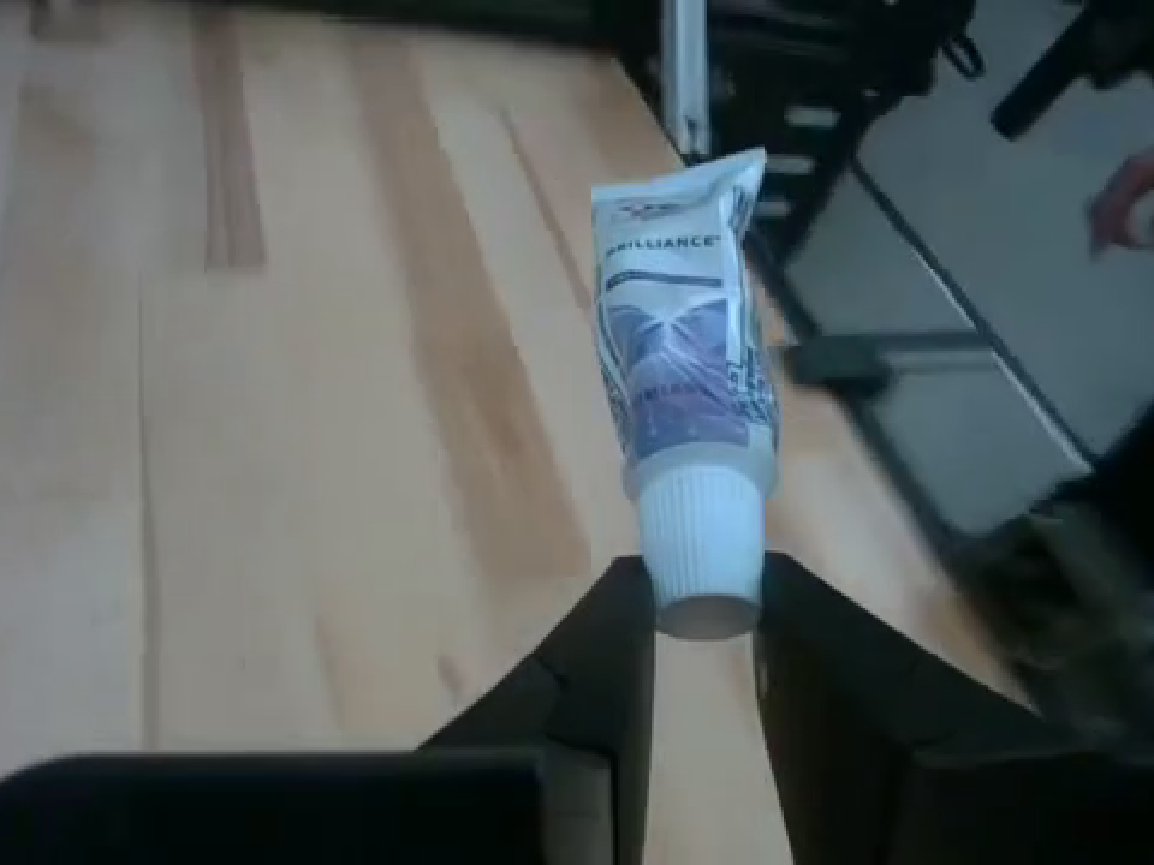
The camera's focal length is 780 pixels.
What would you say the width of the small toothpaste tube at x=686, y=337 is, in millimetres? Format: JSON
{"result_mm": 23}
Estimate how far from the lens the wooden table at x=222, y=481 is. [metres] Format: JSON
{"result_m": 0.240}
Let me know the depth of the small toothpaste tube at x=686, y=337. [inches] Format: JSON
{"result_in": 4.3}
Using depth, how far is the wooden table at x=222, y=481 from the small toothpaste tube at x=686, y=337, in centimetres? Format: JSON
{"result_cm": 19.0}
